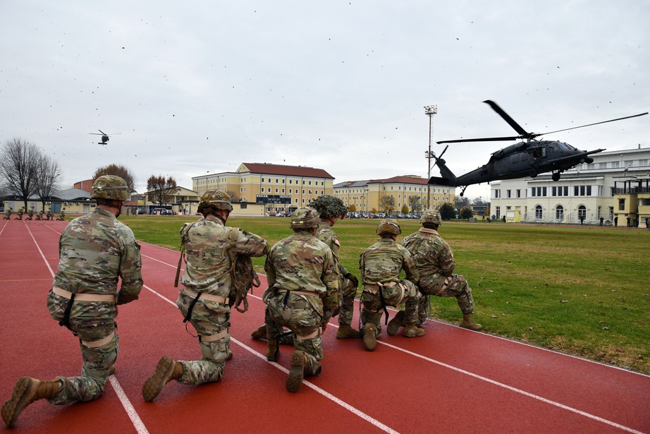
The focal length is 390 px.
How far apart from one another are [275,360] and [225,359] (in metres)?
0.98

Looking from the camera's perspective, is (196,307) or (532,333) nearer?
(196,307)

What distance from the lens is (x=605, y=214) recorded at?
76.7 m

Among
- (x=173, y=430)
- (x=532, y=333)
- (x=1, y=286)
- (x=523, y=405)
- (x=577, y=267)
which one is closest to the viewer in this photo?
(x=173, y=430)

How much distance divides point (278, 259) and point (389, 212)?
5.21m

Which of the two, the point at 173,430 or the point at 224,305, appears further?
the point at 224,305

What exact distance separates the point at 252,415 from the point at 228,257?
175 centimetres

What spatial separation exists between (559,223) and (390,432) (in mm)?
86429

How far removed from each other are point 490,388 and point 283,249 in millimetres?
3071

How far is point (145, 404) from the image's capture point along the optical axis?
413 cm

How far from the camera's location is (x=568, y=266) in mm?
15818

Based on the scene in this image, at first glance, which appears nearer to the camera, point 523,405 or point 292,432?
point 292,432

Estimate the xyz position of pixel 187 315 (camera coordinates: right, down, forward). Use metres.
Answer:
(-1.58, 1.14, 4.47)

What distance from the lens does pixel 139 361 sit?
535cm

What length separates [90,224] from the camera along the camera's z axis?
4.00m

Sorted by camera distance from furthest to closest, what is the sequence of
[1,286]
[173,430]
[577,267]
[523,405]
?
[577,267] > [1,286] > [523,405] > [173,430]

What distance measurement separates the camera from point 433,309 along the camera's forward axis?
8.95 meters

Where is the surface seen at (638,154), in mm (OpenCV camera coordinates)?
(63186, -12625, 80905)

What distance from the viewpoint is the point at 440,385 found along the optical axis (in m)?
4.88

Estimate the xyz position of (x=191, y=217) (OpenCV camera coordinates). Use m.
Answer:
(-25.60, 0.17, 74.36)

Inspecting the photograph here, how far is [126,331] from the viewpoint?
662 cm

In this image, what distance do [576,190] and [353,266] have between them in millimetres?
81564

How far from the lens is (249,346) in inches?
241
